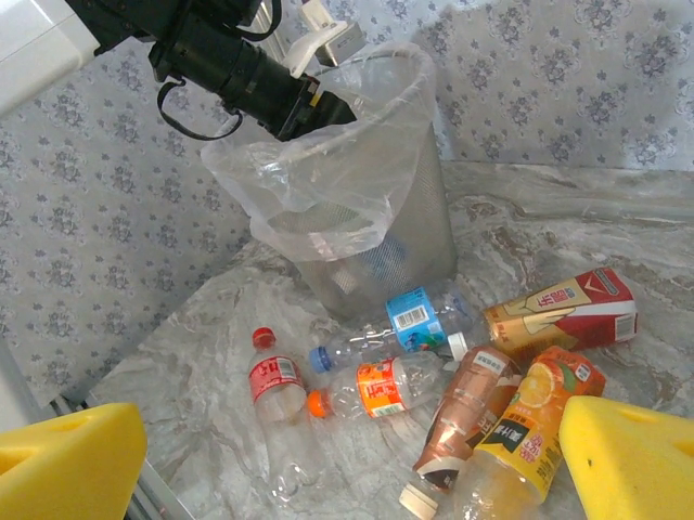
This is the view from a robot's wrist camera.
<question>How far are the fingers' ends from the bin at column 418, row 206?</question>
<answer>39.6 centimetres</answer>
<question>What side-to-side motion aligns the claw with the juice carton at column 565, row 309?</question>
<answer>right by 21.3 centimetres</answer>
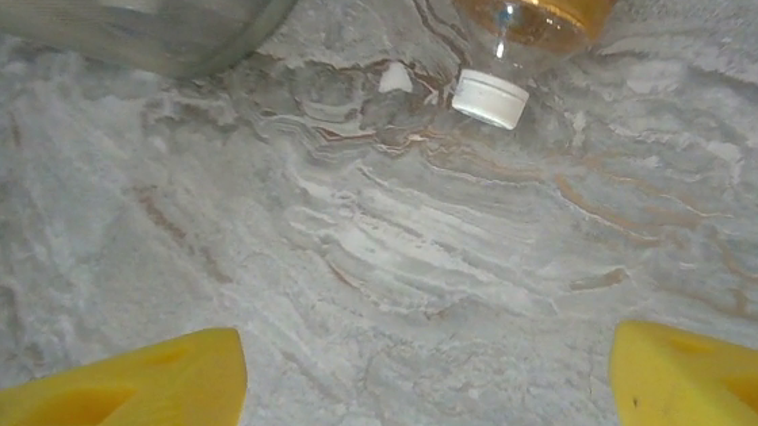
<question>How far are the fingers' ends from the small white scrap at column 394, row 77?</question>
<answer>21.6 centimetres</answer>
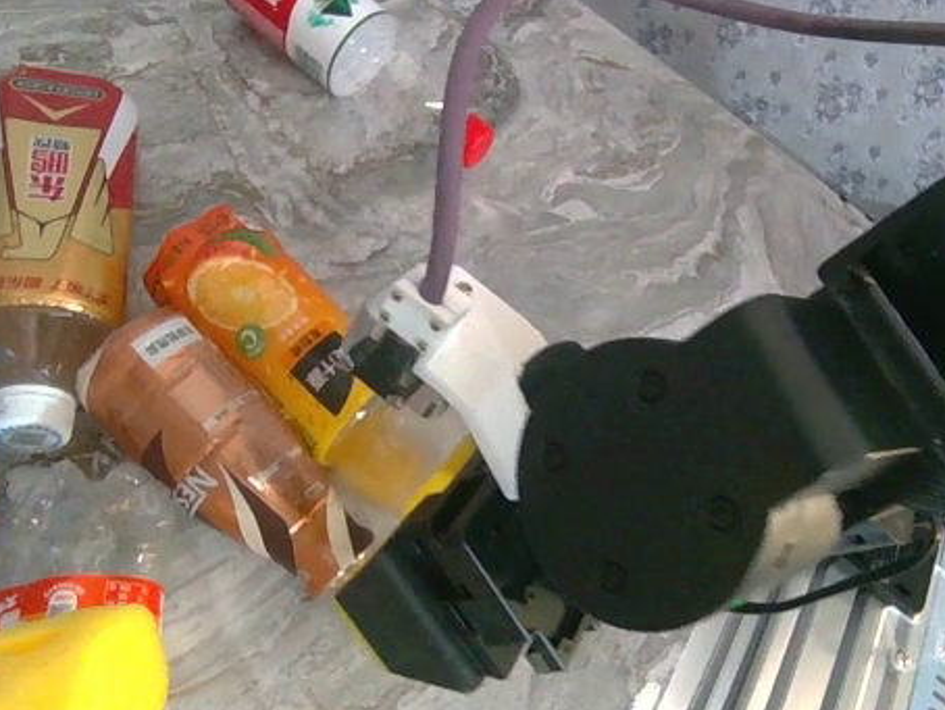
<question>How far are the fingers' ends from the gold-and-red bottle at column 38, row 211?</question>
<answer>34.8 centimetres</answer>
